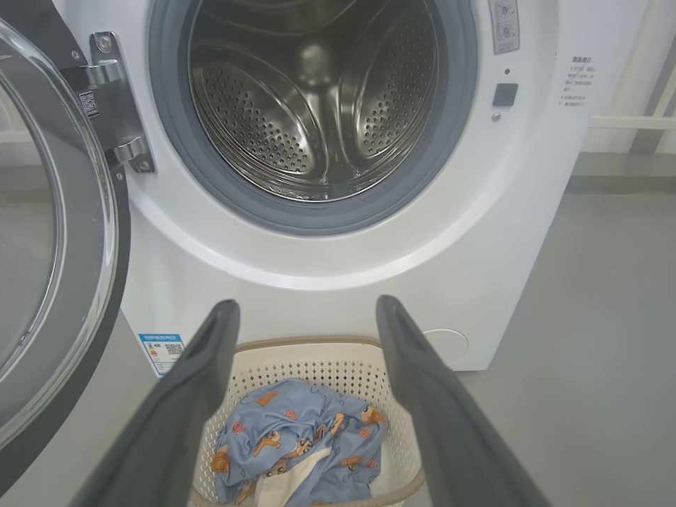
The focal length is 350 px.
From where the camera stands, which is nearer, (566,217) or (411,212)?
(411,212)

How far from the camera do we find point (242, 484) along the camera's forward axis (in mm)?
434

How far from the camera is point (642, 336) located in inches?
26.95

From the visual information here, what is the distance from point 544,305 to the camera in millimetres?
762

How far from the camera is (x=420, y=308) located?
0.51 m

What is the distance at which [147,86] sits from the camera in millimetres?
335

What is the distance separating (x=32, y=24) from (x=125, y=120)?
0.402ft

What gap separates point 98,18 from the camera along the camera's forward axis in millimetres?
293

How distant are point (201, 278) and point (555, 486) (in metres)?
0.56

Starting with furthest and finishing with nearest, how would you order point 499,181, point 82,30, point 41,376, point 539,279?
point 539,279 > point 499,181 > point 82,30 > point 41,376

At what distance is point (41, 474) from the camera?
468 millimetres

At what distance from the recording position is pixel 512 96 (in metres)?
0.37

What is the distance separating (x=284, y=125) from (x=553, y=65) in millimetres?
492

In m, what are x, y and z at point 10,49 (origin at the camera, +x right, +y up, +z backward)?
(-0.182, 0.114, -0.168)

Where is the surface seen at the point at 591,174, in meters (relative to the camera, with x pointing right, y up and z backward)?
(0.877, 0.271, -1.206)

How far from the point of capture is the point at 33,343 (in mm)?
242

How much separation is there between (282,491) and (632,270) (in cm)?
94.0

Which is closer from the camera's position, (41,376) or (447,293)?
(41,376)

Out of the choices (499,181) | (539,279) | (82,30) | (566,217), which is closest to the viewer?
(82,30)

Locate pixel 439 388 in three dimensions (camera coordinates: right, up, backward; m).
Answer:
(0.021, -0.028, -0.072)

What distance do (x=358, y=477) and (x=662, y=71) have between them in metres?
1.59

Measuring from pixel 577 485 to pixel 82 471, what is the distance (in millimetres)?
697
